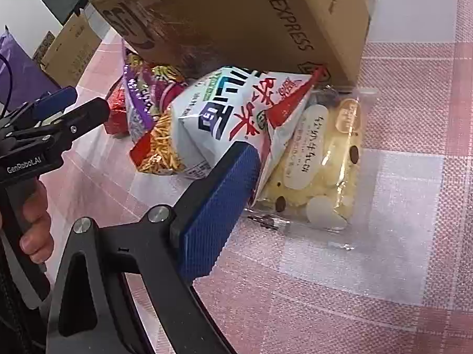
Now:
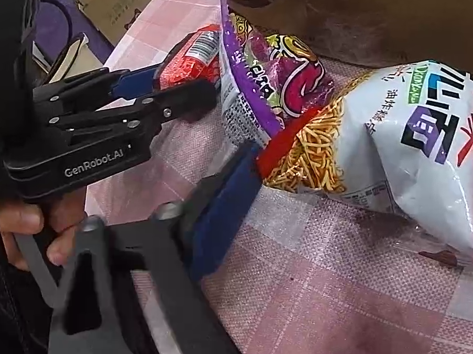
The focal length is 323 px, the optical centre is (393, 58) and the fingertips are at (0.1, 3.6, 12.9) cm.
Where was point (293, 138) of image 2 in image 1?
[150, 135]
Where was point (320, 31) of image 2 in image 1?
[186, 59]
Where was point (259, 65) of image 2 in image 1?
[146, 88]
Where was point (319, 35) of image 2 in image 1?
[187, 62]
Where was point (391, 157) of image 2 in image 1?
[198, 140]
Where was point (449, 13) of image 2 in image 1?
[242, 31]
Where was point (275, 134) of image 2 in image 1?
[145, 135]
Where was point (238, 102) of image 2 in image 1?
[134, 115]
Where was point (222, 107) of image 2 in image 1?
[128, 122]
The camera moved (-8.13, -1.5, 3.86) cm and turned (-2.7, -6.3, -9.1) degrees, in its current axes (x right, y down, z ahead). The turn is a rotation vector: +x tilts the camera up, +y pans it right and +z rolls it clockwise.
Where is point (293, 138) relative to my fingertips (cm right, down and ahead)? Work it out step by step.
In image 1: (150, 135)
Lens distortion: too large to triangulate
Depth ~ 11.0 cm
Right of the camera ~ -3.6 cm
Down from the camera ~ 2.9 cm
From the fingertips = (right, down, depth) - fingertips = (-3.6, 2.9, 11.0) - (0.1, 3.6, 12.9) = (-3.7, -0.7, -1.9) cm
Would closing now pinch that exact spot? maybe
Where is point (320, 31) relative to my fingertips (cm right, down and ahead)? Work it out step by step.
In image 1: (186, 59)
Lens distortion: too large to triangulate
Depth ~ 17.3 cm
Right of the camera = (x - centre x) * depth / focal length = (320 - 393) * 17.3 / 323 = -3.9 cm
Down from the camera = (y - centre y) * depth / focal length = (31 - 58) * 17.3 / 323 = -1.4 cm
From the fingertips = (right, down, depth) - fingertips = (-3.9, -1.4, 17.3) - (0.1, 3.6, 12.9) = (-4.0, -5.0, 4.4) cm
Would closing now pinch that exact spot? no
